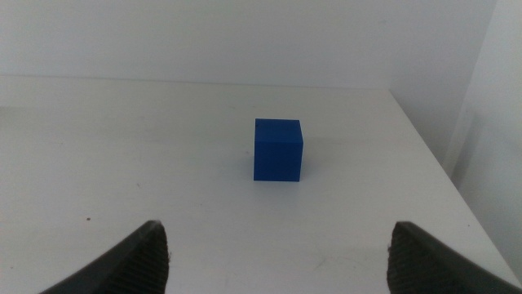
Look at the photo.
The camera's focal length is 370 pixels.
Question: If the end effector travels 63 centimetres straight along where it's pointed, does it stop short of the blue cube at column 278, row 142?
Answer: no

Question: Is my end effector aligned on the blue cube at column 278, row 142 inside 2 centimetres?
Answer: no

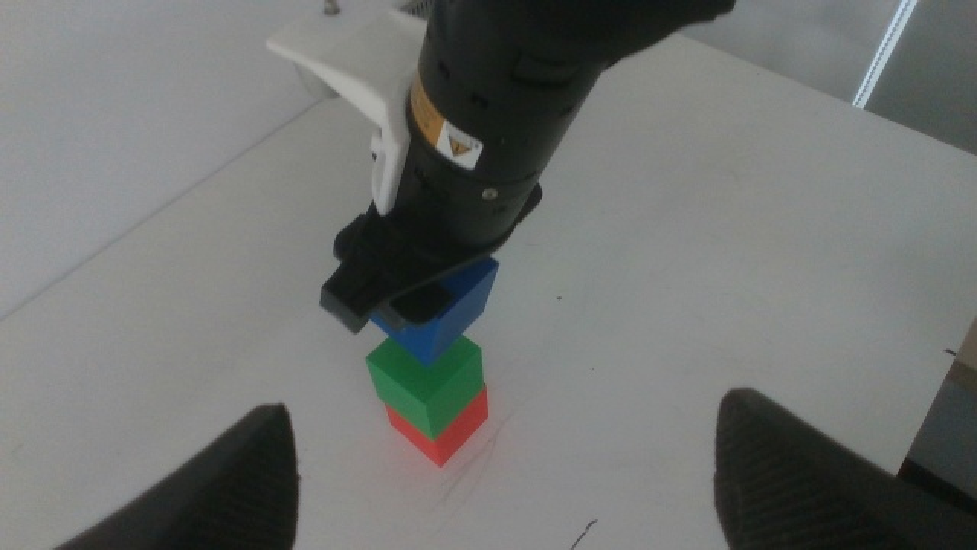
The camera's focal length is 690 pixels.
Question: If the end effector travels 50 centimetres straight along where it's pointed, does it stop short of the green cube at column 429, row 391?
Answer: no

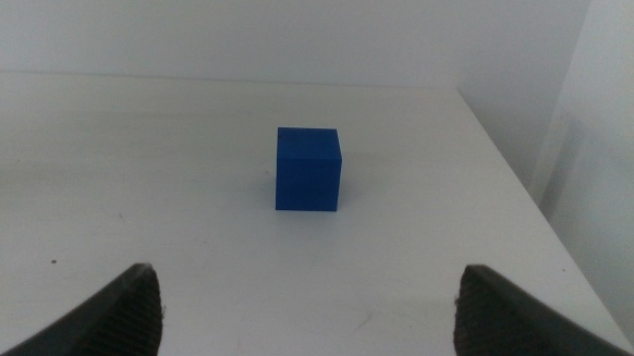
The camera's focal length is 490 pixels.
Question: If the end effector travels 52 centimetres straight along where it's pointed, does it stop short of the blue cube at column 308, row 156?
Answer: no

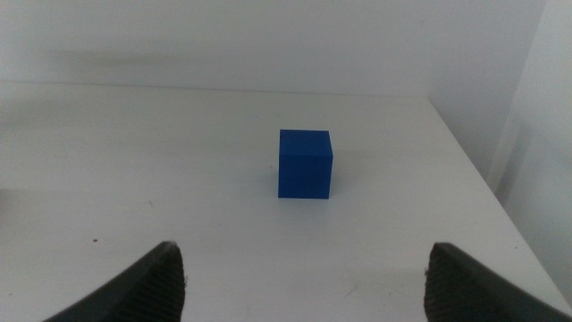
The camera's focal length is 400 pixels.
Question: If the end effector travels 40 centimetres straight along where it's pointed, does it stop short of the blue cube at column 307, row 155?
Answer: no

